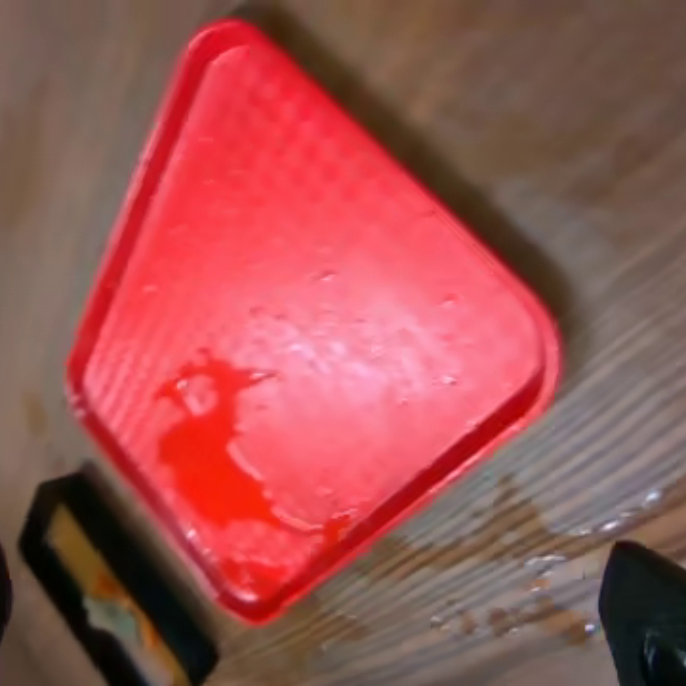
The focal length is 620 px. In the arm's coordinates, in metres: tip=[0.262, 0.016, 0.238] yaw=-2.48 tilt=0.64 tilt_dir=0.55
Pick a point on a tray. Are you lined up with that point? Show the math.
Tray: at (317, 353)
Where the gripper would land if it went straight down: (631, 263)
Error right in the image ≈ -0.174 m
Error up in the image ≈ -0.085 m
Image right, in the arm's axes = (cos(yaw), sin(yaw)) = (cos(-2.48), sin(-2.48)) = (-0.789, -0.614)
Image up, in the arm's axes = (-sin(yaw), cos(yaw)) = (0.614, -0.789)
Move = error right × image right + error up × image up = -0.174 × (-0.789, -0.614) + (-0.085) × (0.614, -0.789) = (0.085, 0.174) m
New position = tip + move = (0.262, 0.016) + (0.085, 0.174) = (0.347, 0.190) m
Length of the move = √(0.085² + 0.174²) = 0.194 m
Lined up (within 0.02 m)? 0.194 ≥ 0.02, so no
